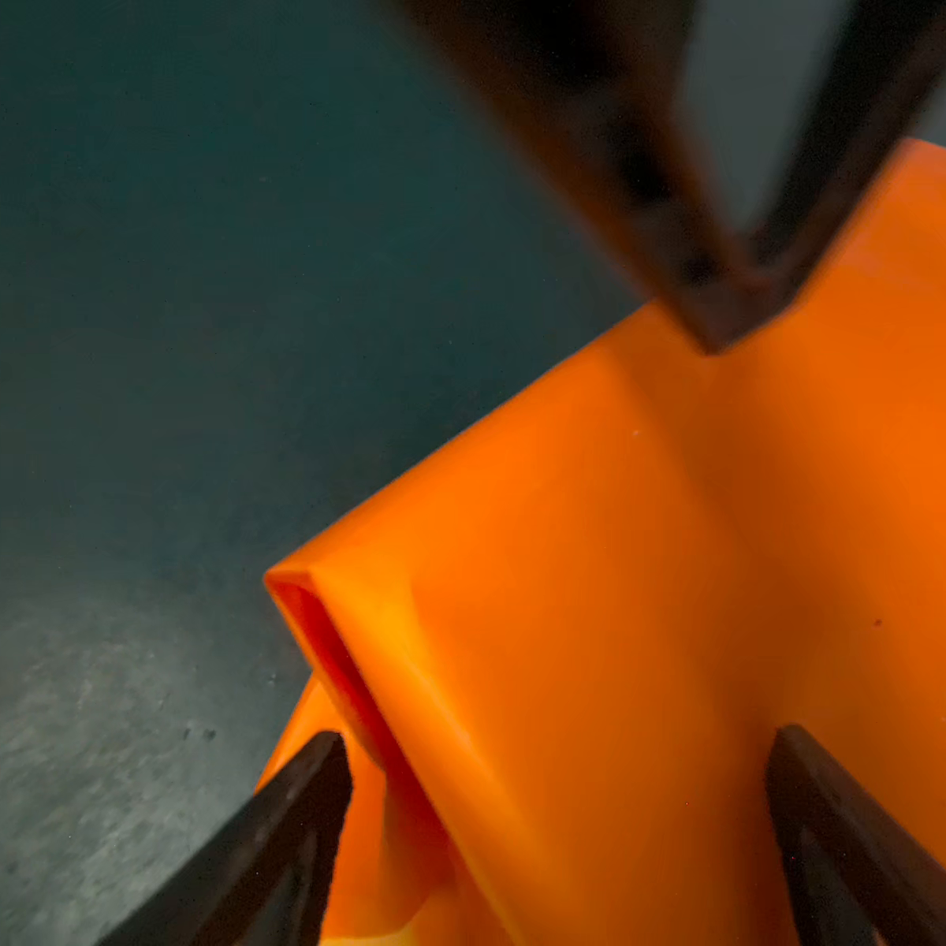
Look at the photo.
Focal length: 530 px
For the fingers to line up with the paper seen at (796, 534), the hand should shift 6 cm right.
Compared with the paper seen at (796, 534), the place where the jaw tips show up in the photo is lower.
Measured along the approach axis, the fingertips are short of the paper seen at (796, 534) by 4 cm.
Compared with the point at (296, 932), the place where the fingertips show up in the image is higher.
